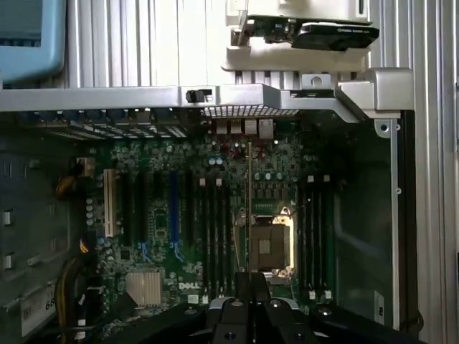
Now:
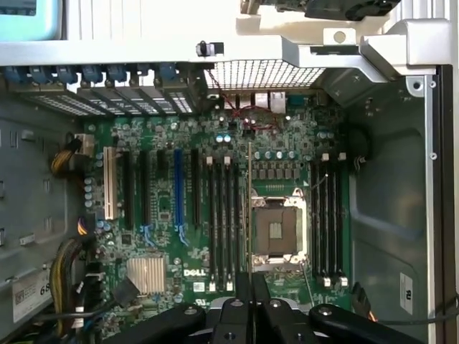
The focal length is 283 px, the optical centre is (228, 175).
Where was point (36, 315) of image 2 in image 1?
[42, 329]
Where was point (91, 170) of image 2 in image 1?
[92, 190]
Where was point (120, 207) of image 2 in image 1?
[120, 225]
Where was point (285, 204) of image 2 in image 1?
[274, 222]
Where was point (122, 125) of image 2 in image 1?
[121, 148]
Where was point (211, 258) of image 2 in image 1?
[205, 272]
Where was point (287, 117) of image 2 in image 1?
[276, 142]
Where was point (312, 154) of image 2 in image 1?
[298, 175]
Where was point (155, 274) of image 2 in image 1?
[152, 287]
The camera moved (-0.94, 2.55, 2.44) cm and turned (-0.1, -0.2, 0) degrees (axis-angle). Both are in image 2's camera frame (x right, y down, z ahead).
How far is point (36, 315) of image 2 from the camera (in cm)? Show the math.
Same point in image 1: (42, 329)
Lens distortion: small
Corrected for the turn = (42, 329) rotated by (0.1, 0.2, 0) degrees = (44, 328)
Disparity in y = 328 - 315 = 13 px
Pixels from centre = 328 - 175 = 153 px
Depth = (focal length * move down - pixels from centre * move ahead) / disparity = (283 * 2.55 - 153 * 2.44) / 13 = (721.65 - 373.32) / 13 = 348.33 / 13 = 26.8 cm
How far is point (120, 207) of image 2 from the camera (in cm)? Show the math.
Same point in image 1: (120, 225)
Lens distortion: small
Corrected for the turn = (120, 225) rotated by (0.1, 0.2, 0) degrees = (121, 224)
Disparity in y = 224 - 207 = 17 px
Pixels from centre = 224 - 175 = 49 px
Depth = (focal length * move down - pixels from centre * move ahead) / disparity = (283 * 2.55 - 49 * 2.44) / 17 = (721.65 - 119.56) / 17 = 602.09 / 17 = 35.4 cm
